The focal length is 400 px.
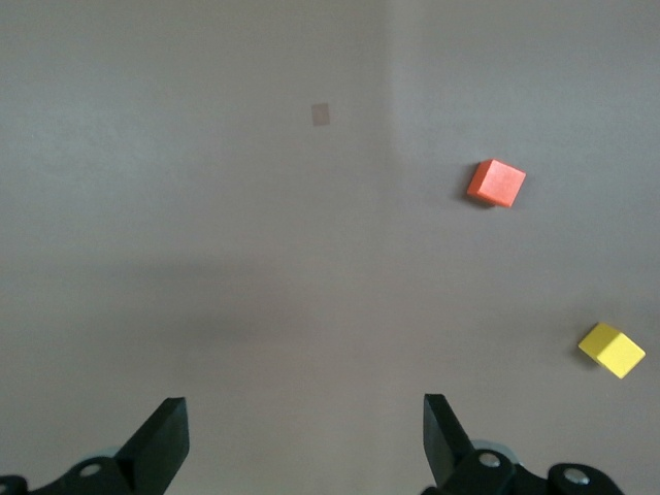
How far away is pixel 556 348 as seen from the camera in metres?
0.602

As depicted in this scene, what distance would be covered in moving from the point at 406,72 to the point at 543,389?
514mm

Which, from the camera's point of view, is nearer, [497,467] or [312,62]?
[497,467]

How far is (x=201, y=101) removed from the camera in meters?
0.551

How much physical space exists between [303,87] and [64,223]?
400 millimetres

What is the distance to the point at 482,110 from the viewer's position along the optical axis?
54.9 centimetres

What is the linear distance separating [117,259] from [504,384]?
0.616 metres

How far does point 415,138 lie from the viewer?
55.6cm

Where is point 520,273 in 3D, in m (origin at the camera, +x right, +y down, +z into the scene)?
(0.275, 0.032, 0.585)

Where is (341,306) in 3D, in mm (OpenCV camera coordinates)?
(13, 81, 596)

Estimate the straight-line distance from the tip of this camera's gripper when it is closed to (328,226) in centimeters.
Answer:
42.4

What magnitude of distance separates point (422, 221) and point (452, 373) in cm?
24.0

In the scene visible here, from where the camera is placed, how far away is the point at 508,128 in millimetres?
552

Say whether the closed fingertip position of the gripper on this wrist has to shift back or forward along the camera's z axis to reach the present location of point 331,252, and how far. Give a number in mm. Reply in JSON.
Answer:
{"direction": "forward", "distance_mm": 419}

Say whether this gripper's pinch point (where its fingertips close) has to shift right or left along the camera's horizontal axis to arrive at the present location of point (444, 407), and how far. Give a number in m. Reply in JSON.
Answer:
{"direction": "right", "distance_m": 0.050}

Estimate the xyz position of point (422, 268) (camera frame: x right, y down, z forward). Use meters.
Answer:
(0.130, 0.024, 0.585)

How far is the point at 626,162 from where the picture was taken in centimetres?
55.8

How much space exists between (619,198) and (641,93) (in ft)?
0.470

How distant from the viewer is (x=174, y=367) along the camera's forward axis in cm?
61.4

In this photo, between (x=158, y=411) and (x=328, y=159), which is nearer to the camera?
(x=158, y=411)

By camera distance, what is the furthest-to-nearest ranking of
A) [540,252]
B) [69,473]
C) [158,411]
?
[540,252] → [158,411] → [69,473]

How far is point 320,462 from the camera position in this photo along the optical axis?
0.637 m

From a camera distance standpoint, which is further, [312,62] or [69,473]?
[312,62]

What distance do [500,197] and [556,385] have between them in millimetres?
316

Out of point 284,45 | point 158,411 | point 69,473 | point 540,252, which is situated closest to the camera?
point 69,473

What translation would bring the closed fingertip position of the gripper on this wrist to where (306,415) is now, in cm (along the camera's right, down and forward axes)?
(-3.1, 19.3, 46.0)

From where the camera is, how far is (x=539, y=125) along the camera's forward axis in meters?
0.551
